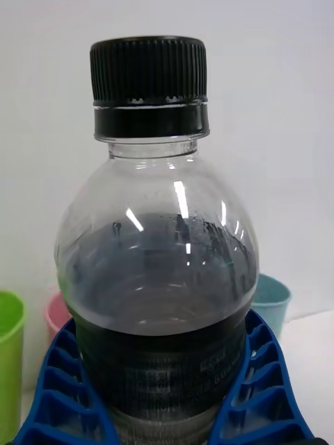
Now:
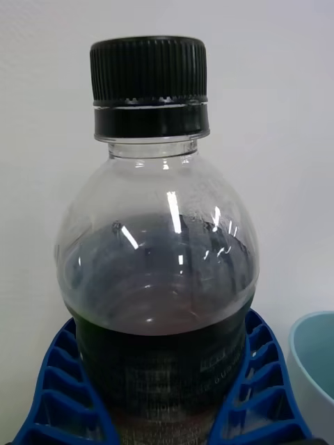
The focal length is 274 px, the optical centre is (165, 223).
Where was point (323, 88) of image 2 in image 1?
[218, 138]
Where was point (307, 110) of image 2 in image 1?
[210, 149]
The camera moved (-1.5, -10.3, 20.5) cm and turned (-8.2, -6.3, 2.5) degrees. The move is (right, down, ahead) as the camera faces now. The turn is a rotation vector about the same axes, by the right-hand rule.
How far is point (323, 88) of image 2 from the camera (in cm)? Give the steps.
Match in image 1: (218, 138)
Lens distortion: small
Without the rotation = (218, 138) rotated by (8.2, 6.3, -2.5) degrees = (249, 86)
Shift in x = 249 - 323 = -74 px
Pixels from centre = 249 - 165 = 84 px
Depth = (focal length * move right - pixels from centre * move ahead) / shift = (274 * (-1.5) - 84 * 20.5) / (-74) = (-411 - 1722) / (-74) = -2133 / (-74) = 28.8 cm
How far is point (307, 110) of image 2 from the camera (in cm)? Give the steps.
Match in image 1: (210, 149)
Lens distortion: small
Without the rotation = (210, 149) rotated by (8.2, 6.3, -2.5) degrees = (240, 100)
Shift in x = 240 - 307 = -67 px
Pixels from centre = 240 - 165 = 75 px
Depth = (focal length * move right - pixels from centre * move ahead) / shift = (274 * (-1.5) - 75 * 20.5) / (-67) = (-411 - 1537.5) / (-67) = -1948.5 / (-67) = 29.1 cm
